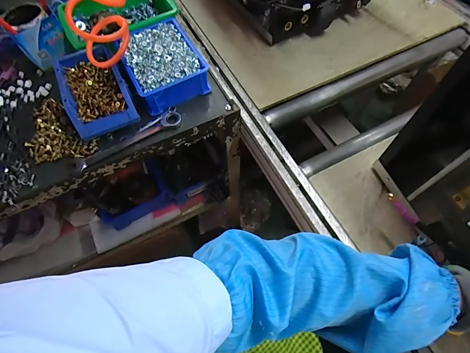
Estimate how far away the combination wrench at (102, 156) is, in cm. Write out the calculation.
Edge pixels: (75, 167), (180, 114)
Physical size parallel to the image plane ≈ 23.0 cm
Apparent size = √((180 − 75)² + (167 − 114)²) = 118 px
Focal length ≈ 270 px
Distance from the camera = focal length × physical size ÷ apparent size = 270 × 23.0 ÷ 118 = 52.6 cm
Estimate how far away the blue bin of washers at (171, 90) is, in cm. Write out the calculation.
Edge pixels: (147, 27), (182, 102)
Physical size parallel to the image plane ≈ 18.1 cm
Apparent size = √((182 − 147)² + (102 − 27)²) = 83 px
Distance from the camera = focal length × physical size ÷ apparent size = 270 × 18.1 ÷ 83 = 58.9 cm
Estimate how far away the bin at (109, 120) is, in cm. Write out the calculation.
Edge pixels: (77, 51), (109, 132)
Physical size parallel to the image plane ≈ 17.7 cm
Apparent size = √((109 − 77)² + (132 − 51)²) = 87 px
Distance from the camera = focal length × physical size ÷ apparent size = 270 × 17.7 ÷ 87 = 54.9 cm
